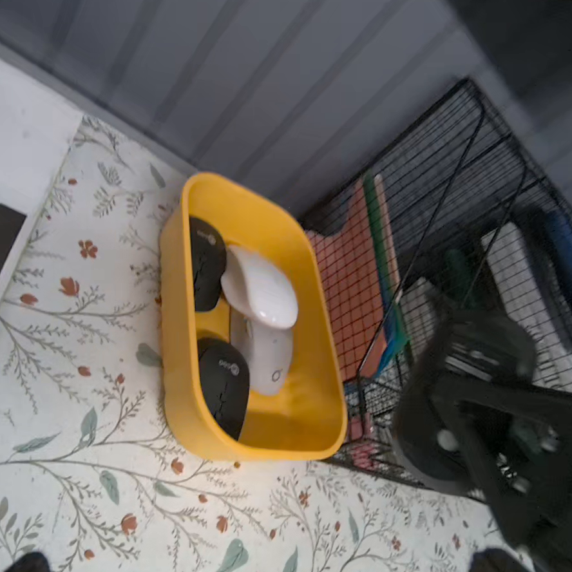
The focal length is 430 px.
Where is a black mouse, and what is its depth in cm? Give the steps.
Location: (209, 257)
Opposite edges: (206, 222), (211, 309)
Span in pixels = √((211 - 206)² + (309 - 222)²) = 87 px
Real span ≈ 7.9 cm
Depth = focal length × real span / span in pixels = 430 × 7.9 / 87 = 39.0 cm
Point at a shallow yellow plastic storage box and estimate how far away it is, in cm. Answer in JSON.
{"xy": [295, 421], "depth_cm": 40.9}
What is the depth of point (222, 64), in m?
0.430
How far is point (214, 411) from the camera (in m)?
0.339
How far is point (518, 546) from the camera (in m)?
0.174
